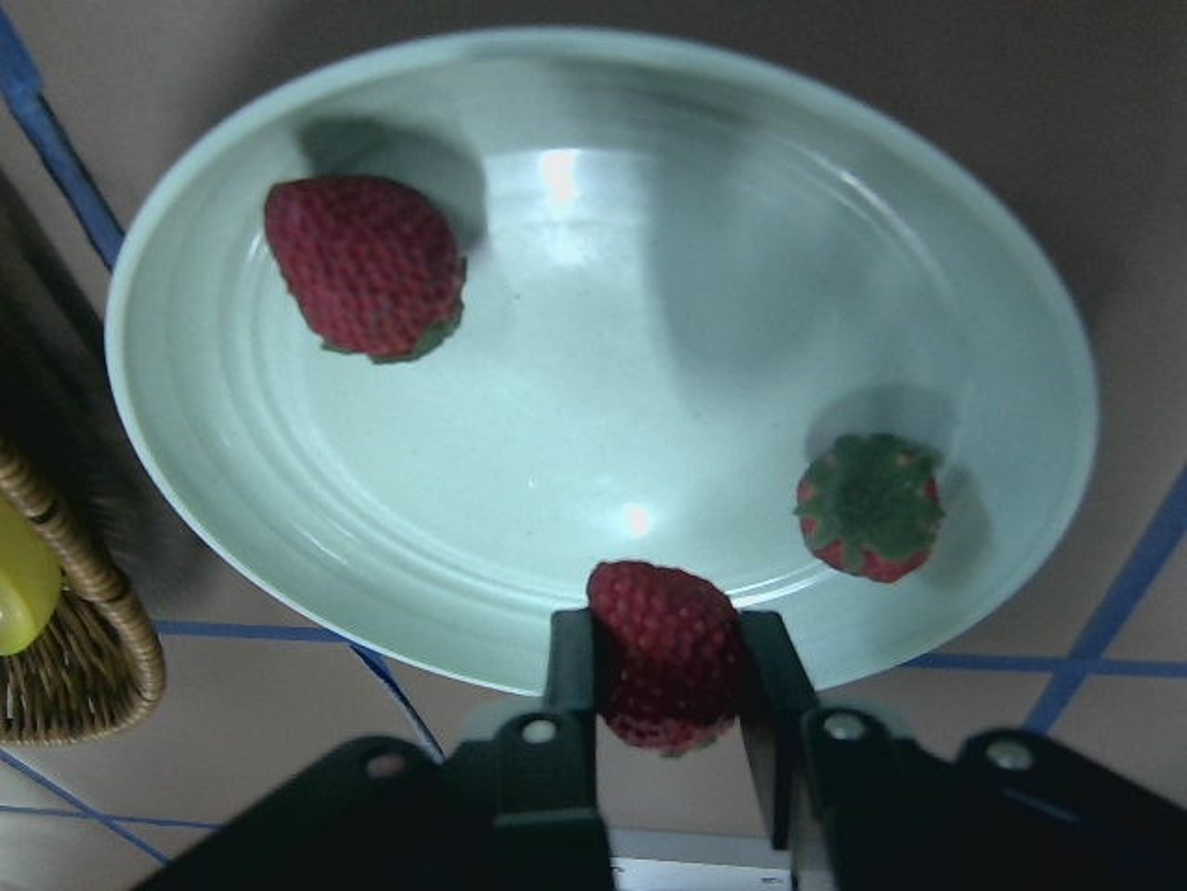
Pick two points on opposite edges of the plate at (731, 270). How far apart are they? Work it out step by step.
Actual size ~ 17.5 cm
Opposite edges: (110, 365), (1087, 353)
Size in the image = sqrt((1087 - 110)**2 + (365 - 353)**2) = 977 px
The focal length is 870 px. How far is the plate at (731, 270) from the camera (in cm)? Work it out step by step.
Depth = focal length * actual size / size in the image = 870 * 17.5 / 977 = 15.6 cm
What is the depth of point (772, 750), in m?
0.126
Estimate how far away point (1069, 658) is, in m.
0.265
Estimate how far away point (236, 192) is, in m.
0.143
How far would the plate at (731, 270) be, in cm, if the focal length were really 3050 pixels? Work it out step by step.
Depth = focal length * actual size / size in the image = 3050 * 17.5 / 977 = 54.6 cm
